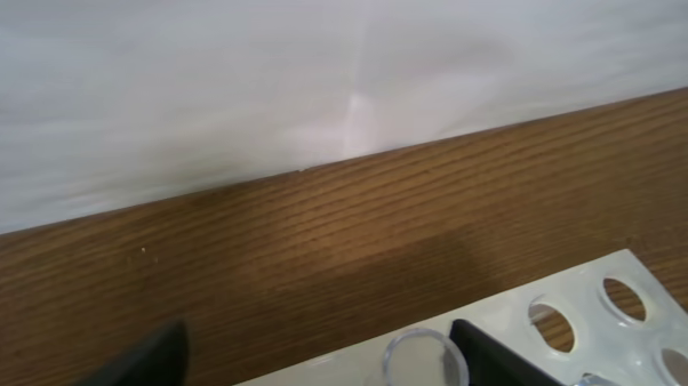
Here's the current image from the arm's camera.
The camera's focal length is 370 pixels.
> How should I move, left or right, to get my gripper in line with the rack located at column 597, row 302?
right
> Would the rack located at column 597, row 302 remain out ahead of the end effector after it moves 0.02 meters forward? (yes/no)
yes
